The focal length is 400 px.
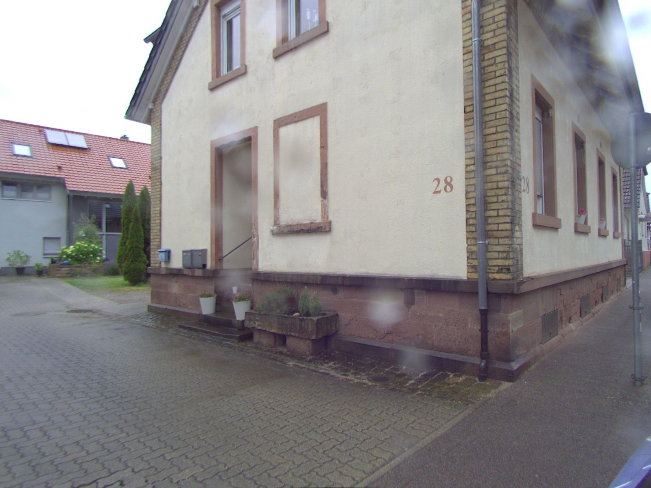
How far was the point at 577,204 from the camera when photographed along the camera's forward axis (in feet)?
27.6

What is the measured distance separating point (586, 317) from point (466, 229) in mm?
4354

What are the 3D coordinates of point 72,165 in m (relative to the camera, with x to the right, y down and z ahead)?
(-16.39, -4.91, 26.58)

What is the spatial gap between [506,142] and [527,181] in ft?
2.95

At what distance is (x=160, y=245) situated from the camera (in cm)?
1047

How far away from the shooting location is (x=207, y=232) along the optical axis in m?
9.00

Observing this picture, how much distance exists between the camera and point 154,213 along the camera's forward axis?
10618mm

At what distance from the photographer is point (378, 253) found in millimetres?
5916

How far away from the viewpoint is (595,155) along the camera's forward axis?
29.9ft

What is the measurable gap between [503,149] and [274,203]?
4.18m

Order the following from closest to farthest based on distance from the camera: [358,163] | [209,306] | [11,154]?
[358,163]
[209,306]
[11,154]

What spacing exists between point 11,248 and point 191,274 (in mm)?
21033

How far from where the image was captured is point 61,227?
25.6 meters

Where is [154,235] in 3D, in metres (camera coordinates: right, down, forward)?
(-4.46, -0.21, 10.66)

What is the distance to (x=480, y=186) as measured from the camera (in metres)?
4.77

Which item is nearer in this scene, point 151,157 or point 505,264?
point 505,264

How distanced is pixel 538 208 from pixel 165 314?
8395 millimetres

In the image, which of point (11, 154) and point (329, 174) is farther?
point (11, 154)

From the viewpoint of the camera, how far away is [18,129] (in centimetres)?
2774

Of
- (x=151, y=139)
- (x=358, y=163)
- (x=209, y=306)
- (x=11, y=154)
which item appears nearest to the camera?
(x=358, y=163)

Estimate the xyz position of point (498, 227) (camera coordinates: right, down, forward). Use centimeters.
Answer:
(203, -18, 468)

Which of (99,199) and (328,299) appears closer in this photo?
(328,299)

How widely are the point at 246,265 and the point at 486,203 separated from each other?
5.99 meters
